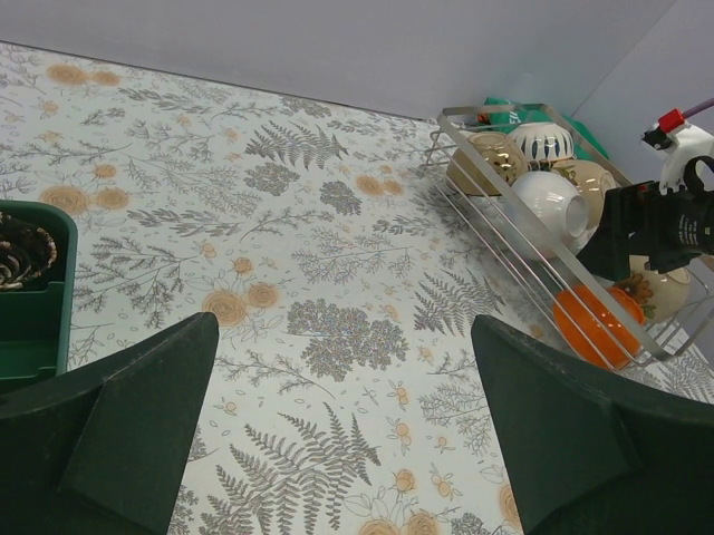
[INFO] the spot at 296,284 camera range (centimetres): 45.3
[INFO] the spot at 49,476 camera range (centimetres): 6.8
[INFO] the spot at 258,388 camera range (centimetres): 37.1
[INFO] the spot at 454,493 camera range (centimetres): 38.3
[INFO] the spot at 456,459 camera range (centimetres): 40.3
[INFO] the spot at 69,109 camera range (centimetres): 47.6
